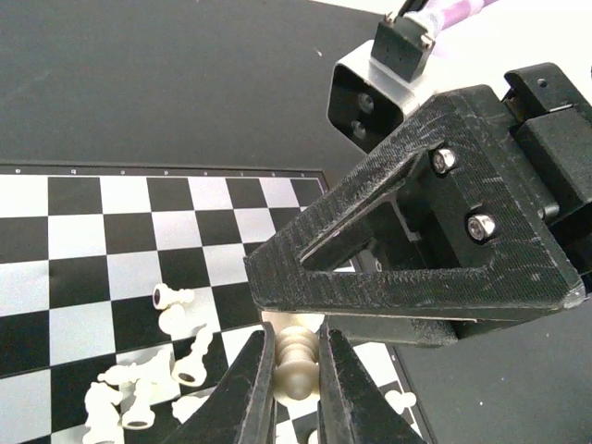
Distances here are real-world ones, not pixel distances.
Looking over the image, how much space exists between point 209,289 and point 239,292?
2.1 centimetres

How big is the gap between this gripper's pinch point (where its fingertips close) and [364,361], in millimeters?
198

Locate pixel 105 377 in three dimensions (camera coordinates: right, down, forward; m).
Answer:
(-0.103, 0.083, 0.194)

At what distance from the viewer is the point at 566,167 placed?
90 mm

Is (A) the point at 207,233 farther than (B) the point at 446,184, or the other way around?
(A) the point at 207,233

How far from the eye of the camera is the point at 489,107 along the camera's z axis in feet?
0.332

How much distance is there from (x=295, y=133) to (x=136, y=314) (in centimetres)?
25.9

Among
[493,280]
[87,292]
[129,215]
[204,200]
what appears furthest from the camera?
[204,200]

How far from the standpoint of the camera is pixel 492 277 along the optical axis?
3.37 inches

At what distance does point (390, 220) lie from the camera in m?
0.158

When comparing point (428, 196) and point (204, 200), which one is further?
point (204, 200)

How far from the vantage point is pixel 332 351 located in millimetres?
77

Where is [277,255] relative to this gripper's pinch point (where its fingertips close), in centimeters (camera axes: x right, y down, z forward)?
(-0.6, -2.4, 0.6)

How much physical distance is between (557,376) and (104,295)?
1.443ft

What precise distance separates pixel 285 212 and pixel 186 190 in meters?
0.085

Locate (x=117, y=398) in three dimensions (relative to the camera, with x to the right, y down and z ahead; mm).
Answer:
(-95, 92, 191)

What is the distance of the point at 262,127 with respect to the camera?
38.6cm

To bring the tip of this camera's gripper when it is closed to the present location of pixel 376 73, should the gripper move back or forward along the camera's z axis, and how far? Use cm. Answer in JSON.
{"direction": "forward", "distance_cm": 5.6}

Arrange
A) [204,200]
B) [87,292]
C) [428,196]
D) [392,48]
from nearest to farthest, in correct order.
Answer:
[428,196]
[392,48]
[87,292]
[204,200]

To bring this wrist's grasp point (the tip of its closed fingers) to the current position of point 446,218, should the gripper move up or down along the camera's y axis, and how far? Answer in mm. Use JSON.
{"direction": "up", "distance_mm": 35}

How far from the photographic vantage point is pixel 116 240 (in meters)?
0.241

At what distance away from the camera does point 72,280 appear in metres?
0.217

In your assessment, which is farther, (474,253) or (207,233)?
(207,233)

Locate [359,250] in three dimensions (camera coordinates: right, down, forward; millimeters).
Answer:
(27, 11, 159)

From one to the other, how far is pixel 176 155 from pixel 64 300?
0.503 feet

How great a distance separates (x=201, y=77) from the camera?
0.388 metres

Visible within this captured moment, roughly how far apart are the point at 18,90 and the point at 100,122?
63 mm
